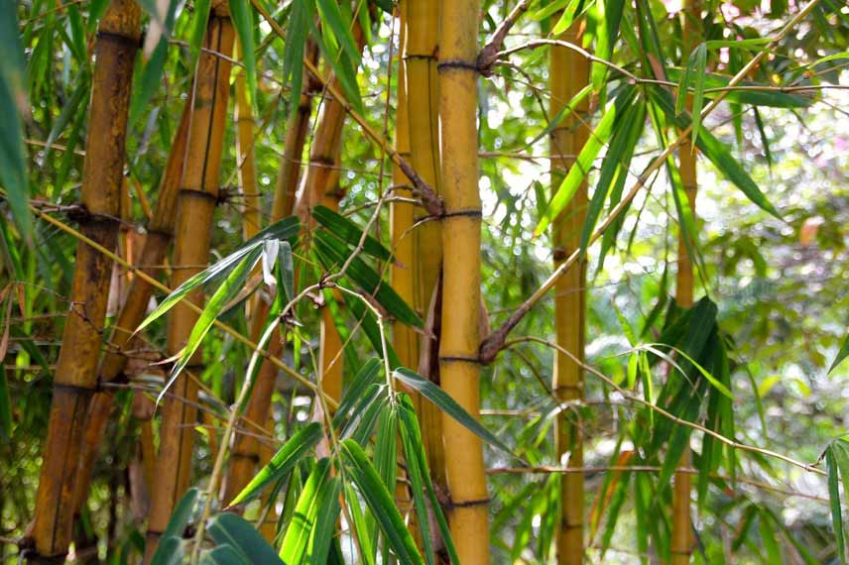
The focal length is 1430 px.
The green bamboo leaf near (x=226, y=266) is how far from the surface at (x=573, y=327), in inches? 40.2 in
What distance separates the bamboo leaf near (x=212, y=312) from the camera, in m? 1.875 m
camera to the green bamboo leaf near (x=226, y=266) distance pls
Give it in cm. 193.6 cm
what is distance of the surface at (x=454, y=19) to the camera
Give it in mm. 2099 mm
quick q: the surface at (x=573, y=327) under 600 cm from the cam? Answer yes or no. yes
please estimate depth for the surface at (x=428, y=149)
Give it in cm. 223.6 cm
